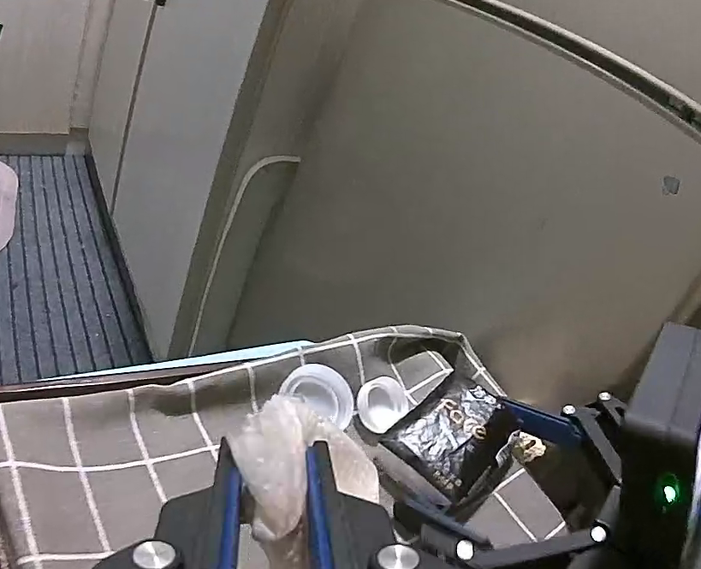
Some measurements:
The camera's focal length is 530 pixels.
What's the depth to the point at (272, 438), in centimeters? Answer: approximately 11.5 centimeters
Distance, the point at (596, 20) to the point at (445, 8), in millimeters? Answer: approximately 140 millimeters
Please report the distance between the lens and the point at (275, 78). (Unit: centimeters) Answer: approximately 53.1 centimeters
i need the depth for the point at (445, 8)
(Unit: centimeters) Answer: approximately 38.5 centimeters
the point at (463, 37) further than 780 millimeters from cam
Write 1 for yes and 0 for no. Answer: 0
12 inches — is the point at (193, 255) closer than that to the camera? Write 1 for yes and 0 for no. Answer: 0
